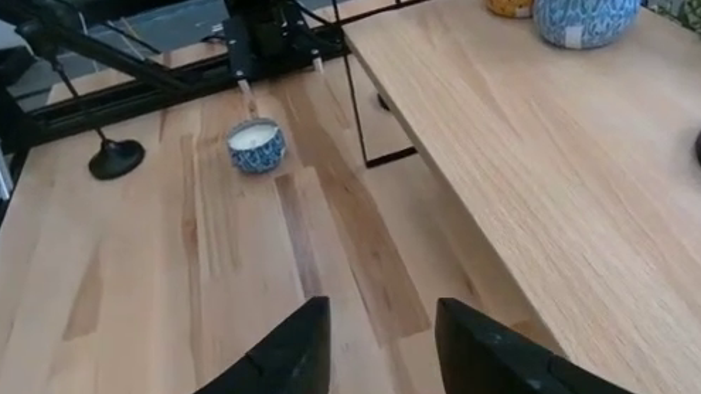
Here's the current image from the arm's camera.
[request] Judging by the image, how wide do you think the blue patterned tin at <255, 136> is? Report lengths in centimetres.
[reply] 5.9
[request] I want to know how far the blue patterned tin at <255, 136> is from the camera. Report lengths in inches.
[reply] 19.4
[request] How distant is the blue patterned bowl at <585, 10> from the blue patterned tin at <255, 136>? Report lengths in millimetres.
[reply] 328
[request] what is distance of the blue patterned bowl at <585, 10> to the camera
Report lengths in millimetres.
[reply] 274
